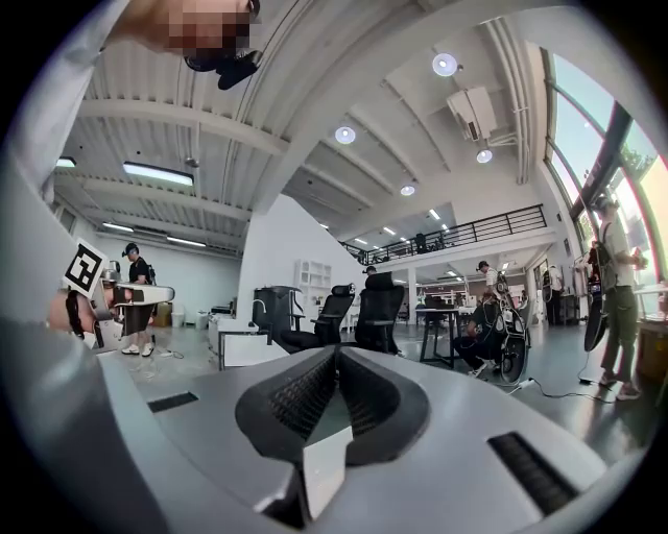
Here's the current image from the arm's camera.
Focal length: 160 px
Measured from the camera, the closer of the spot at (268, 202) and the spot at (234, 166) is the spot at (234, 166).
In camera coordinates, the spot at (215, 191) has a depth of 7.4 ft.
The camera depth at the spot at (429, 312) is 5.6 ft.
The z-distance from the camera to the spot at (207, 214) is 9.6 ft.
The camera's distance to the spot at (271, 277) comes out to 10.8 ft.
The camera depth at the spot at (446, 264) is 17.3 ft.
The distance from the spot at (429, 312) to the spot at (268, 202) is 9.3 ft.
